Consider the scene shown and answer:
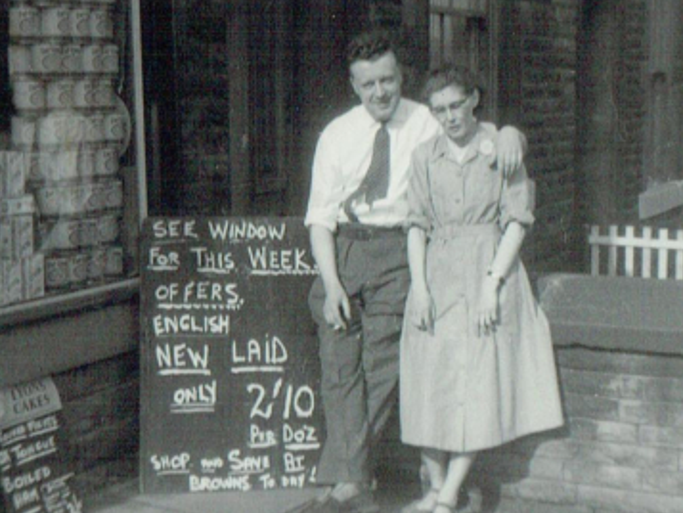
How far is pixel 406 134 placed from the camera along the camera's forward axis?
473cm

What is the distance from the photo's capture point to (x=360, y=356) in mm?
4789

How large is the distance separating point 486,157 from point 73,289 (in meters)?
1.77

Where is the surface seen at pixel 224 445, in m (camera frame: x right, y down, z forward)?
(-0.47, 0.76, 5.01)

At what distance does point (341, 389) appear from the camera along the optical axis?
475cm

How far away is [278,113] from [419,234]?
2.01 meters

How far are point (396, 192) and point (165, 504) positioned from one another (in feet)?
5.15

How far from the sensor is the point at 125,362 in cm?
516

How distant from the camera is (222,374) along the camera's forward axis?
4.99m

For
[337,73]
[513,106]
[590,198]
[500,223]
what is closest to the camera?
[500,223]

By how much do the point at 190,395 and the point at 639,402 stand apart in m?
1.75

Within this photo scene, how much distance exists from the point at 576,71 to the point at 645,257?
1.97m

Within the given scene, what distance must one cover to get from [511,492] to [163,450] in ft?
4.56

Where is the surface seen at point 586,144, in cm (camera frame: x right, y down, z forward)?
(190, -87, 964)

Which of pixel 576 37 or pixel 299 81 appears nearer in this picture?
pixel 299 81

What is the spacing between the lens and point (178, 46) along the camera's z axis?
5414 millimetres

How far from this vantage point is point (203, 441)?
197 inches

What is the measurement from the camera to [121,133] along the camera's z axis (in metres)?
5.19

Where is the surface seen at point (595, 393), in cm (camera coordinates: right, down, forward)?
(95, 51, 465)

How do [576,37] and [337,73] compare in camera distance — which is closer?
[337,73]

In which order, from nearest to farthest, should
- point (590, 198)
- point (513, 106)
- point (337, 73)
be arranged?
point (337, 73) < point (513, 106) < point (590, 198)

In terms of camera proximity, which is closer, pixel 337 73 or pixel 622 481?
pixel 622 481

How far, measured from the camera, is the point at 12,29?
4.83m
